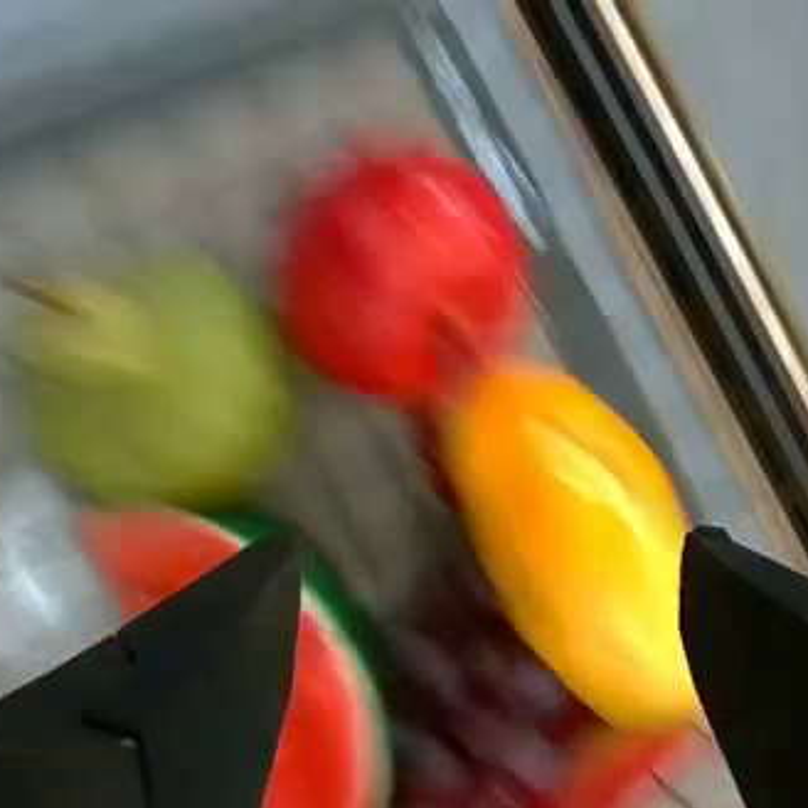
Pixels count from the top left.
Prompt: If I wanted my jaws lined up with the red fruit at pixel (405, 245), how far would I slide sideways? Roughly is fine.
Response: 19 millimetres left.

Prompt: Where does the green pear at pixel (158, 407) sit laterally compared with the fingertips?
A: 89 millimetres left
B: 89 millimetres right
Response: A

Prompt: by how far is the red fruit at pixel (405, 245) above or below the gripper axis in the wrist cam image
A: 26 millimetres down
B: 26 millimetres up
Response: B

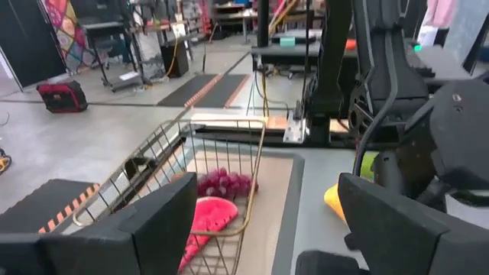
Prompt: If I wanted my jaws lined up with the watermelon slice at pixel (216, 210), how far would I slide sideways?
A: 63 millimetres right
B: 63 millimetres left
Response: B

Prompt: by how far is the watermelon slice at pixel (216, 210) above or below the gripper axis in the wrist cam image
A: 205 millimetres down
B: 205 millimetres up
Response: A

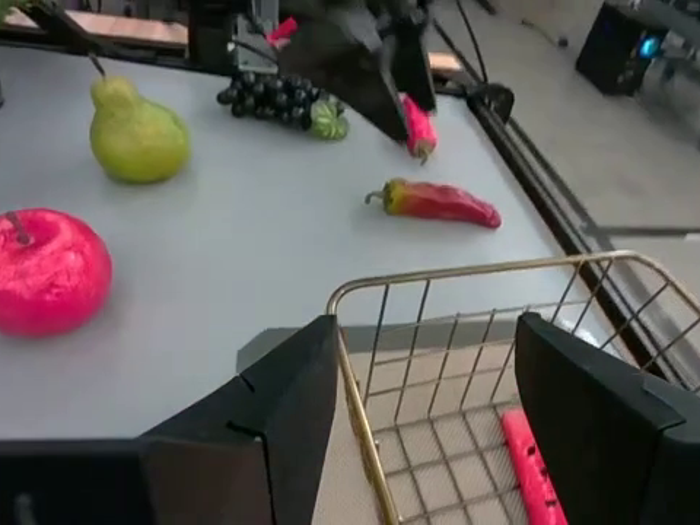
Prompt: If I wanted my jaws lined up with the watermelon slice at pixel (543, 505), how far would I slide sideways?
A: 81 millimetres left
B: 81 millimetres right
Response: B

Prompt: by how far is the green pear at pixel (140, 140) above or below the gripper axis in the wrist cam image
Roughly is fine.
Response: 11 millimetres up.

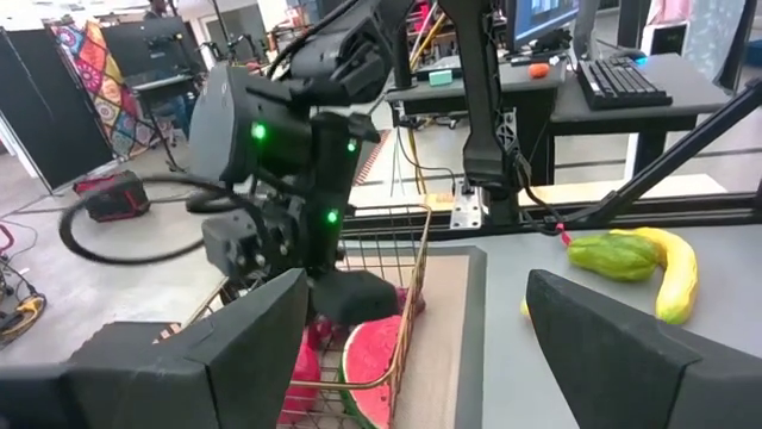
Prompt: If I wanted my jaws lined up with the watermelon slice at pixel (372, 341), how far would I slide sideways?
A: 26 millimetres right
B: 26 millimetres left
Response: B

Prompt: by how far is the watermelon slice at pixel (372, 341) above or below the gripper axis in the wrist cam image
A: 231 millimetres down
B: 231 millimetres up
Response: A

